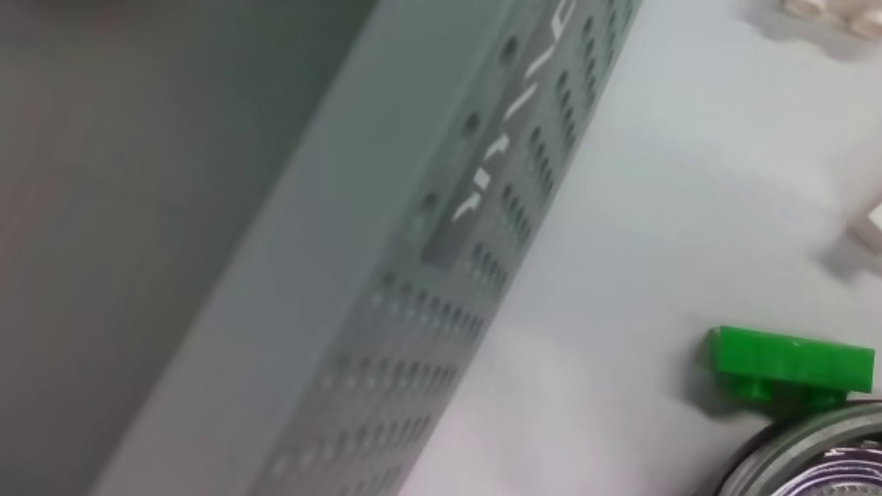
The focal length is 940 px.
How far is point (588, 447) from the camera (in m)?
0.21
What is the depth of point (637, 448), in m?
0.21
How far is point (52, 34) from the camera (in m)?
0.25
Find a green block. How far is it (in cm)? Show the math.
Position in the image: (792, 361)
Edge pixels: (713, 358), (871, 383)
Span in the image = √((871 - 713)² + (383 - 358)²) = 160 px
True span ≈ 3.2 cm
Distance from the camera = focal length · true span / span in the image = 940 · 3.2 / 160 = 18.8 cm
